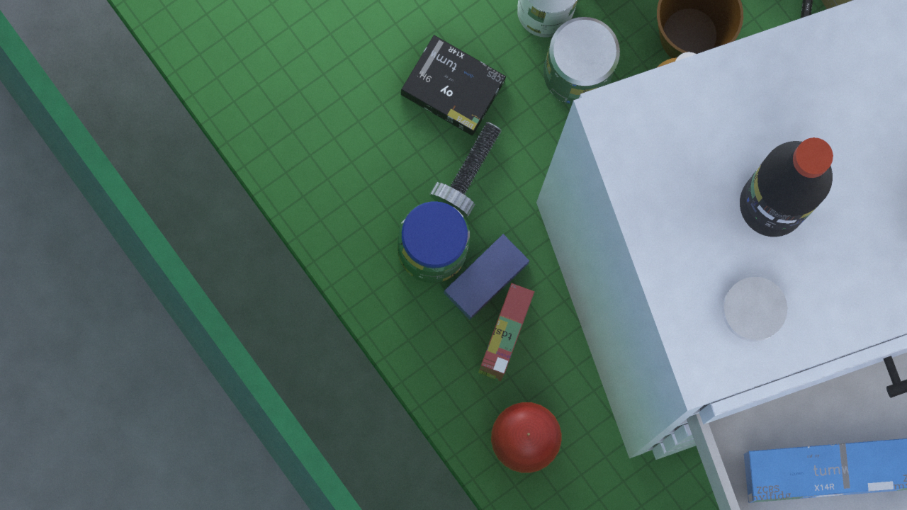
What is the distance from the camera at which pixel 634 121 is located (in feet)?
8.219

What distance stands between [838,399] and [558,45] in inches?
20.38

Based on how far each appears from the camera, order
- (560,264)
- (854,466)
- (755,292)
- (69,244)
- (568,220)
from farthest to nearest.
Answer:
(69,244) > (560,264) > (568,220) > (854,466) > (755,292)

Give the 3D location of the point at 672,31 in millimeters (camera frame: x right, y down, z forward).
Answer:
(239, -243, 3073)

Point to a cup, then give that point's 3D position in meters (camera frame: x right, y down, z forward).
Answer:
[698,24], at (0.267, -0.251, 3.075)

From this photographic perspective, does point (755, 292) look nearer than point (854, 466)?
Yes

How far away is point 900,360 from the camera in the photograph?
8.831ft

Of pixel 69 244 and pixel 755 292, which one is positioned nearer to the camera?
pixel 755 292

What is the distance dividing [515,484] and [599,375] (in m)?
0.147

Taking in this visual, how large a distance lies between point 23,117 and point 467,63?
88.5 cm

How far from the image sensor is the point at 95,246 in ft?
12.076

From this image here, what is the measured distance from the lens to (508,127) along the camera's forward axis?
3.056 metres

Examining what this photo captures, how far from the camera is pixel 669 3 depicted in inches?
119.34

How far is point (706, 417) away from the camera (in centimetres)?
254.1

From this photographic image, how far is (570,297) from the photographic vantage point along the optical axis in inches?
119.30

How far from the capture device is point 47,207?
368.6 cm

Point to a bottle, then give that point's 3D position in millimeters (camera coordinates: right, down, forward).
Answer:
[787, 186], at (276, -56, 2329)

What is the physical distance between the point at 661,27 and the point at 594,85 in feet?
0.313

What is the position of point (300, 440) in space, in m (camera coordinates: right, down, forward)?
(-0.144, 0.175, 2.651)
